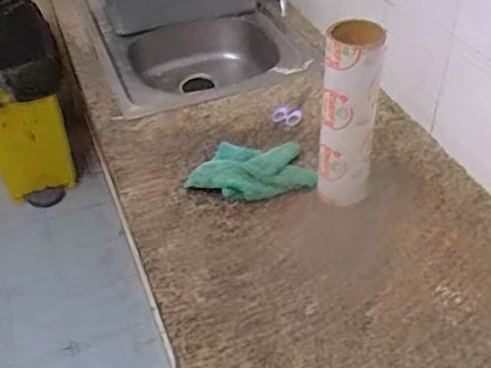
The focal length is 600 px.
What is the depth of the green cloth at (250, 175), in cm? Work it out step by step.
Edges: (187, 175), (317, 175)
Actual span ≈ 24.0 cm
Span in the image = 317 − 187 = 130 px
Depth = focal length × actual span ÷ span in the image = 600 × 24.0 ÷ 130 = 110.8 cm
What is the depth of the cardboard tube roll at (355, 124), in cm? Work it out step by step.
Edges: (357, 18), (346, 206)
Actual span ≈ 30.9 cm
Span in the image = √((357 − 346)² + (206 − 18)²) = 188 px
Depth = focal length × actual span ÷ span in the image = 600 × 30.9 ÷ 188 = 98.6 cm
